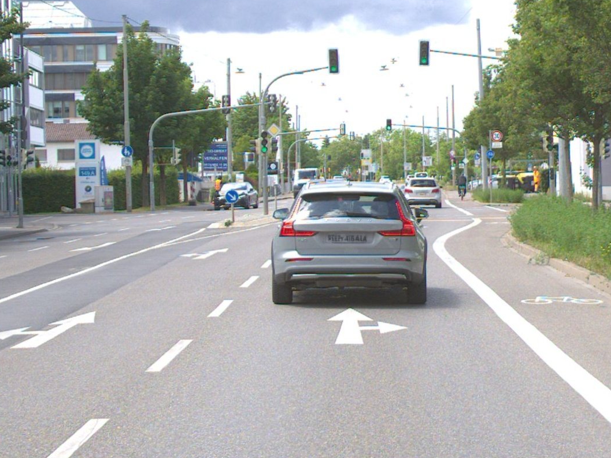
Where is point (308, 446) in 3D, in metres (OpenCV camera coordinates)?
(0.02, 1.19, 10.94)

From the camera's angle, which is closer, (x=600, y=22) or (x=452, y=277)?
(x=452, y=277)

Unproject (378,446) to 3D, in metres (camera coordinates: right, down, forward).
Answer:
(0.41, 1.19, 10.96)

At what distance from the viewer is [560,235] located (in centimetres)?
3817

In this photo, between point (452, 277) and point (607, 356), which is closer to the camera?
point (607, 356)

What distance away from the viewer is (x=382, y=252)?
22345mm

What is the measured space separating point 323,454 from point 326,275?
1188 cm

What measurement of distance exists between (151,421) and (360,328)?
682cm

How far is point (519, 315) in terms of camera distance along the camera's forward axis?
813 inches

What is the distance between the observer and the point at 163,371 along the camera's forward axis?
592 inches

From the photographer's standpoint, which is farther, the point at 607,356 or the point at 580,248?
the point at 580,248

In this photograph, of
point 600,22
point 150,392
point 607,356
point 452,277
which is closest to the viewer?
point 150,392

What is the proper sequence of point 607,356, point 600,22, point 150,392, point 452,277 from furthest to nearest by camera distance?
point 600,22, point 452,277, point 607,356, point 150,392

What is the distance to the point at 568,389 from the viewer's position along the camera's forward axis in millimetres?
13745

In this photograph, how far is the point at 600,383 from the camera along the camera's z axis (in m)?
14.0

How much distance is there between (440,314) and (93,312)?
3.75 meters

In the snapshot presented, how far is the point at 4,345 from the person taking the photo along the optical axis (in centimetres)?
1793

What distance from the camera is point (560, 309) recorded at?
2160 cm

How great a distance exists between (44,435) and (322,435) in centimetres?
165

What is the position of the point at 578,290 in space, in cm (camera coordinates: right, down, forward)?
(340, 76, 2459)

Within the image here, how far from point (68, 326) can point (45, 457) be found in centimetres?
922

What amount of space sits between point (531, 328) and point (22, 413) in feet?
24.5

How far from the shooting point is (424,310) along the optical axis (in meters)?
21.3
